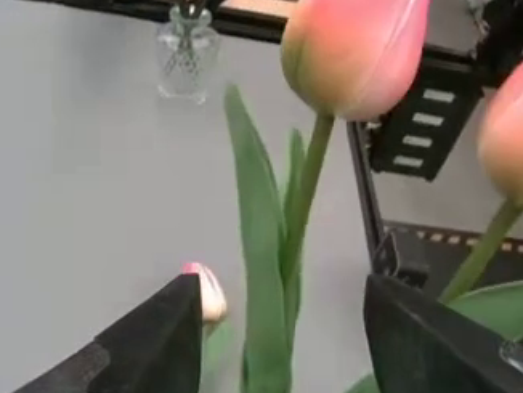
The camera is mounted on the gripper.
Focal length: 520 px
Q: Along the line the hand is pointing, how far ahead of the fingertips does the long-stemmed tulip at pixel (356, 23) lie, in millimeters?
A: 15mm.
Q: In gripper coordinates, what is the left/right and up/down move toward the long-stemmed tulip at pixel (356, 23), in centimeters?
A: Right: 1.4cm; up: 5.5cm.
